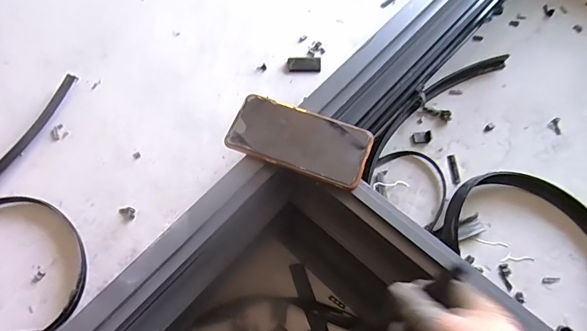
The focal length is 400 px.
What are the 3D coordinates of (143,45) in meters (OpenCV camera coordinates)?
(-0.311, -0.249, 0.813)

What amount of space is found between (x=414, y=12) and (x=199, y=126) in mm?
415

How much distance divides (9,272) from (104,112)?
0.318 m

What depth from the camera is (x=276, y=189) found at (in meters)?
0.481

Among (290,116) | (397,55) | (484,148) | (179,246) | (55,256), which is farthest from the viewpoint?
(484,148)

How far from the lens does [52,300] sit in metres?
0.602

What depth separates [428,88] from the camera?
76.2 centimetres

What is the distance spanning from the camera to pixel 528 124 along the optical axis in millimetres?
756

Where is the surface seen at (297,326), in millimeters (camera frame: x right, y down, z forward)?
(6, 240, 586)

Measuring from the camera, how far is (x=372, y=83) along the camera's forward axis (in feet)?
1.796

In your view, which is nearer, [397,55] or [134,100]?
[397,55]

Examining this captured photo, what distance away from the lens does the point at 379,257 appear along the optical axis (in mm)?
502

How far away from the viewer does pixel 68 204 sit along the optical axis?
66.3 centimetres

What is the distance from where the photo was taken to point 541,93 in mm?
791

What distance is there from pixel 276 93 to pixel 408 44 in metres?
0.289

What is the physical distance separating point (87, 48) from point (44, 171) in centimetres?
27.7

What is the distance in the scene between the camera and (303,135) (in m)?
0.453

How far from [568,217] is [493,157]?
0.147m

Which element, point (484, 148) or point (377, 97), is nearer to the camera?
point (377, 97)

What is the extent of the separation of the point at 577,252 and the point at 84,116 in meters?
0.888

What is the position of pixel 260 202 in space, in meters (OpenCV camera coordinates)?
(-0.040, 0.044, 0.473)

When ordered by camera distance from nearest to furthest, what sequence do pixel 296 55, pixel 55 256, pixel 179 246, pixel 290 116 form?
pixel 179 246 < pixel 290 116 < pixel 55 256 < pixel 296 55

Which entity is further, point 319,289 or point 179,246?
point 319,289
